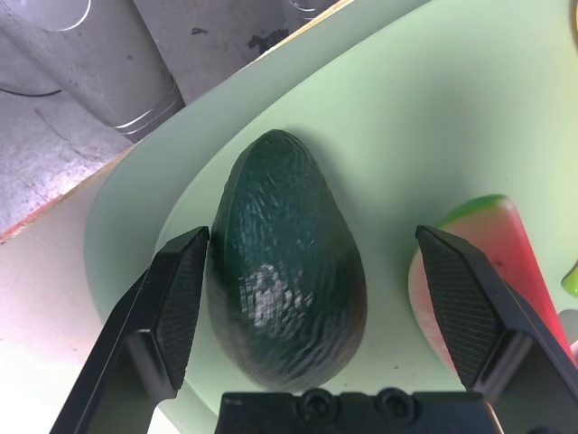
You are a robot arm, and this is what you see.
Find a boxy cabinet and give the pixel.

There isn't a boxy cabinet in this view.

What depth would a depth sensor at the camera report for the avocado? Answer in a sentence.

The distance from the camera to the avocado is 0.110 m.

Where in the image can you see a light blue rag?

No light blue rag in view, so I can't say.

